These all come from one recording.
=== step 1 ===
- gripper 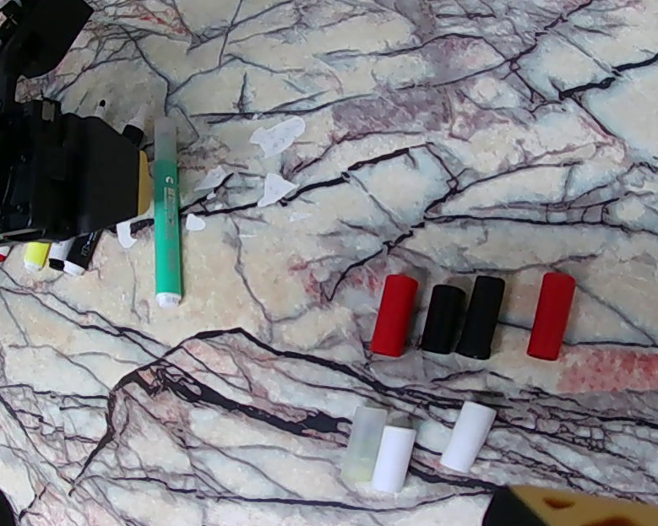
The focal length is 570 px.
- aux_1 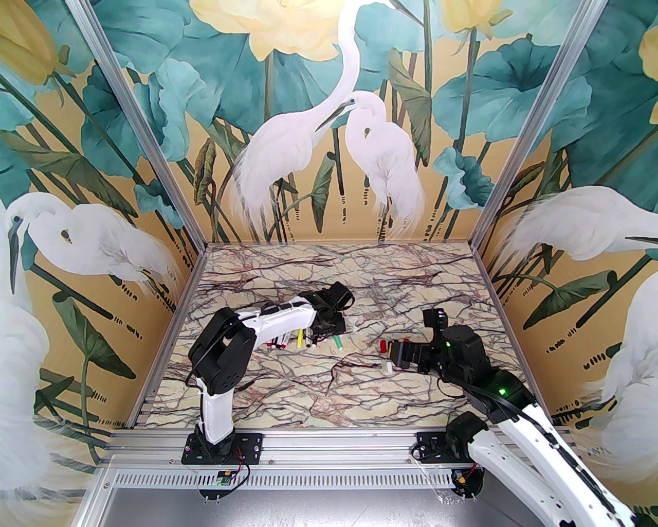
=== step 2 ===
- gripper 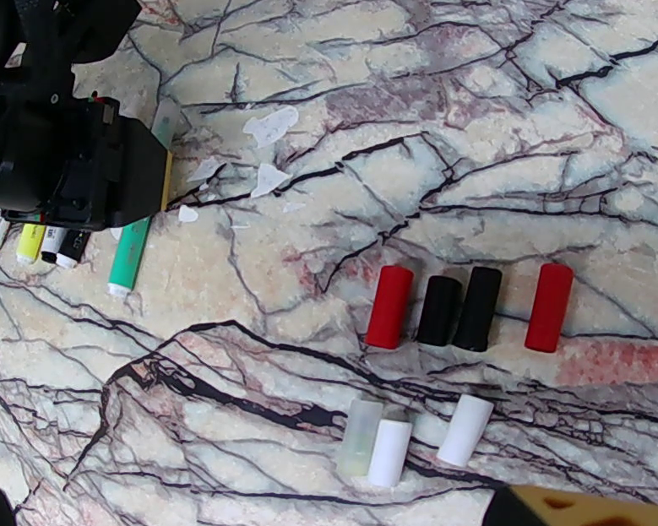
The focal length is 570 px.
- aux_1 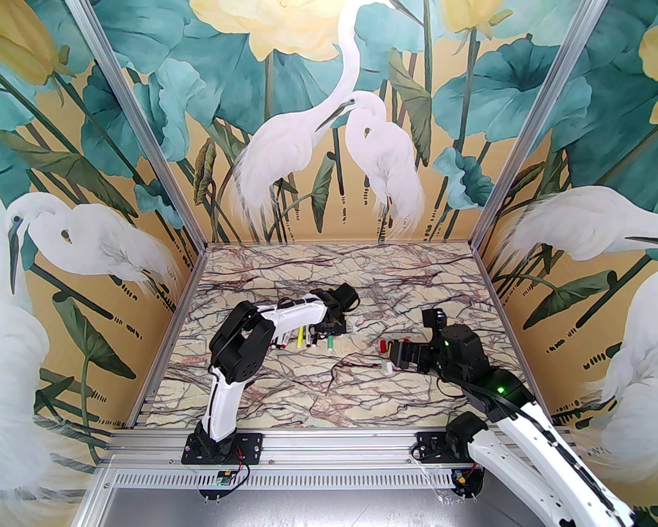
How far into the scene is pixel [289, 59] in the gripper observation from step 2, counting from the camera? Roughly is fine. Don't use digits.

Thirty-five centimetres

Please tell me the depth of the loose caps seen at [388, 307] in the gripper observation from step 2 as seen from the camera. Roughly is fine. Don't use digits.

Twenty-six centimetres

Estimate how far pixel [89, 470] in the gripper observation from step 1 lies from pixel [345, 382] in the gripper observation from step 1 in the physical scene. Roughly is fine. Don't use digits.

Seventeen centimetres

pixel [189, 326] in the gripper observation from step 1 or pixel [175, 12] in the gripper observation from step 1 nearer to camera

Pixel [189, 326] in the gripper observation from step 1

